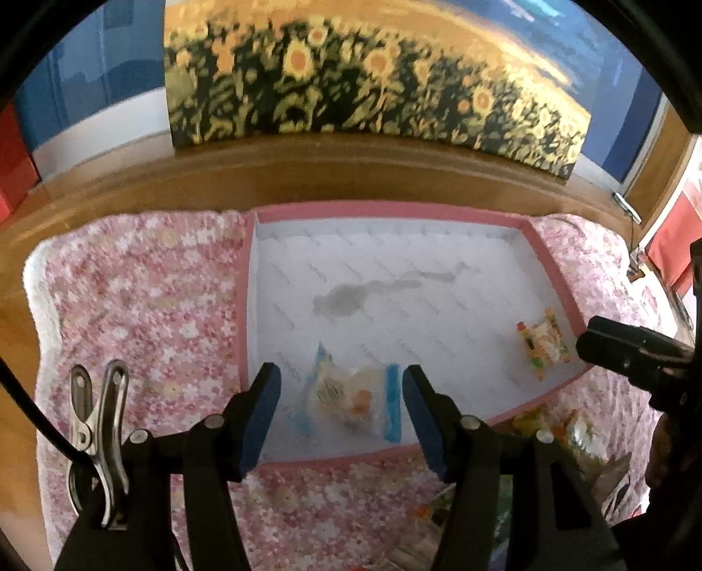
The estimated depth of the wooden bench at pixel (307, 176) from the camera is 18.9cm.
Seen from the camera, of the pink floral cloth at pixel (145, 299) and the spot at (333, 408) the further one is the pink floral cloth at pixel (145, 299).
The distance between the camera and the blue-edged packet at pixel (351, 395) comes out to 14.6cm.
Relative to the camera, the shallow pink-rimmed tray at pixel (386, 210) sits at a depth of 21.4cm.
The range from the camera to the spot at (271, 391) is 10.2cm.
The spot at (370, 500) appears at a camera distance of 12.0cm.
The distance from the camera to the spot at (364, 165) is 19.1cm.
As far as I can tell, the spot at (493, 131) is 20.5cm from the camera.
